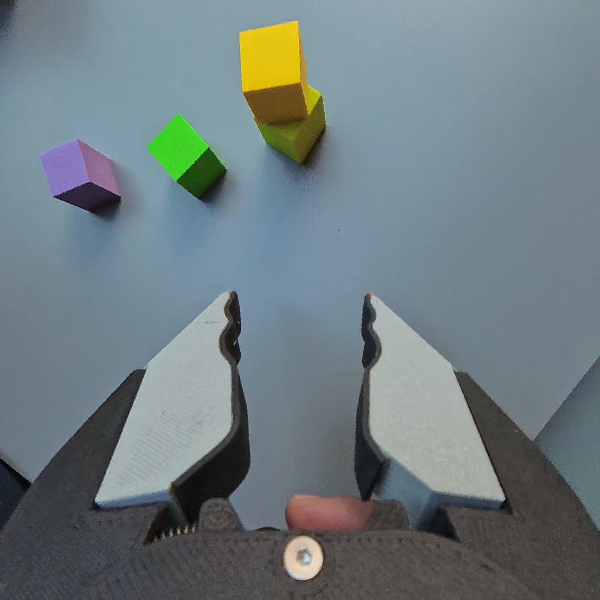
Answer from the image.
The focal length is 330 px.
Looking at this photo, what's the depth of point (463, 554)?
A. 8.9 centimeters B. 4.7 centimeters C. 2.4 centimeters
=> B
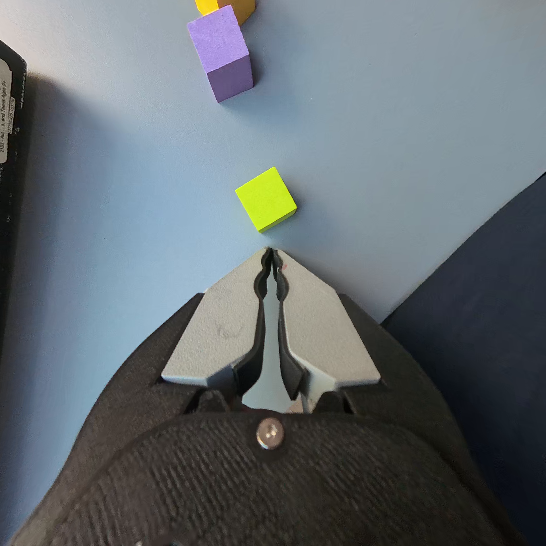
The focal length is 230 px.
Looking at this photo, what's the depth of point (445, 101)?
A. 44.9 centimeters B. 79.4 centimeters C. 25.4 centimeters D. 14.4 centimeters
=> D
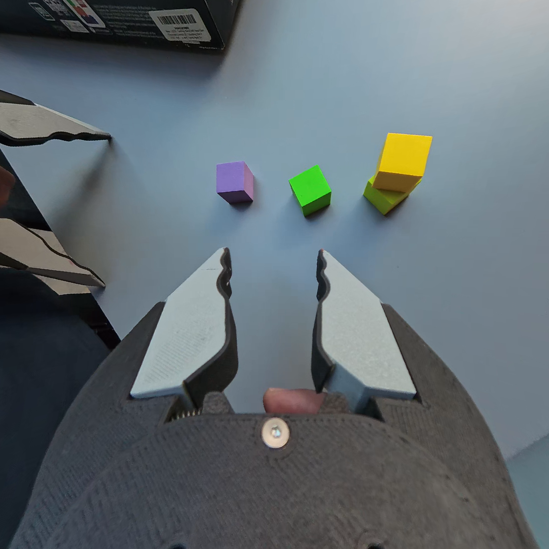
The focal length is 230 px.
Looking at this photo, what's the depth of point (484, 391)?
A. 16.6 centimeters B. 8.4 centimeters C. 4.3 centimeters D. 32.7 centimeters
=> A
